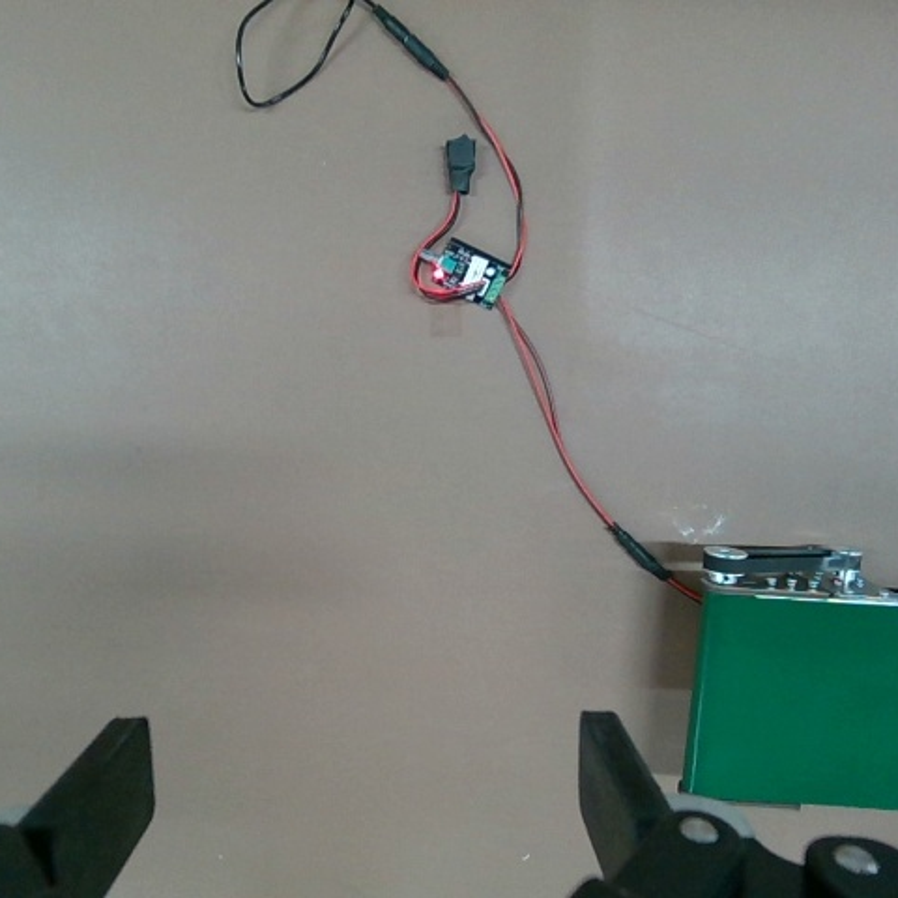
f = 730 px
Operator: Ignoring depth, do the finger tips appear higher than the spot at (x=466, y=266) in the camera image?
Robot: No.
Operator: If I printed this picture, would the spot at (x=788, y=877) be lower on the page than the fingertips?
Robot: Yes.
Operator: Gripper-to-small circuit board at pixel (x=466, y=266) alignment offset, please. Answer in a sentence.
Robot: Translate 46 mm right and 167 mm up.
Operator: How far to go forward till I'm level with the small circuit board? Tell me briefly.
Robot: About 373 mm along the axis.
